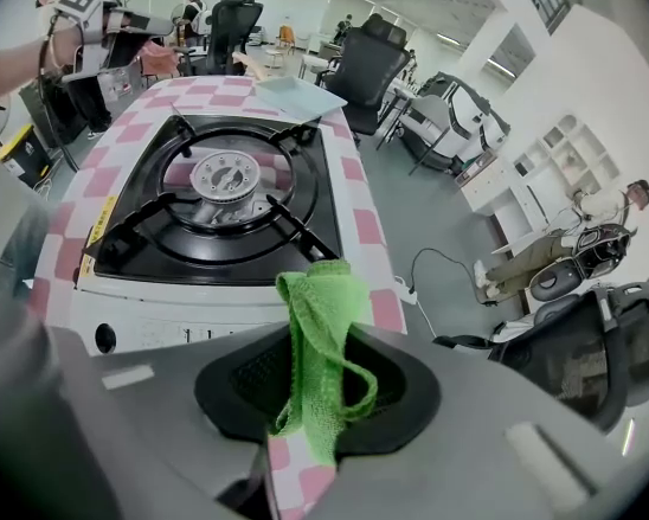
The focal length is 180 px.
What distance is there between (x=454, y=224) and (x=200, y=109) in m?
2.163

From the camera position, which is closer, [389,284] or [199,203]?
[199,203]

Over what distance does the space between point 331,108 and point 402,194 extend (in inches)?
55.49

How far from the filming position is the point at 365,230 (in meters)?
0.281

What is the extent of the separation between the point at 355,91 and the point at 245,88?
121.6cm

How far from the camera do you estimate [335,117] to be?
37.8cm

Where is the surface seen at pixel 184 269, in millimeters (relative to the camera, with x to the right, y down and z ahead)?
(-101, 9, 110)

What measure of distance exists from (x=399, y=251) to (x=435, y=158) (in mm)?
1460

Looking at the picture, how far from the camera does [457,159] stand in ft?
6.081

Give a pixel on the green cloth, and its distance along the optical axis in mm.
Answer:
(319,344), 76 mm

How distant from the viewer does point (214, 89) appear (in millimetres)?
294

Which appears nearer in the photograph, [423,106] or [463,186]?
[423,106]

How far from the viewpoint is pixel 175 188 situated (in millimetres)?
128

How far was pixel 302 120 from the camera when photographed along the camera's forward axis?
32.6cm

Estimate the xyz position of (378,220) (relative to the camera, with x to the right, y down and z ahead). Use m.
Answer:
(0.094, -0.067, 0.296)

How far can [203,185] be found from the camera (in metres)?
0.136

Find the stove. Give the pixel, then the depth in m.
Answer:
(212, 209), 0.135 m

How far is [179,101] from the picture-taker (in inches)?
9.87

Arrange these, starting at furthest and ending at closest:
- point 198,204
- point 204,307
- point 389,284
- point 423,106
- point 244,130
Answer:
1. point 423,106
2. point 389,284
3. point 244,130
4. point 198,204
5. point 204,307
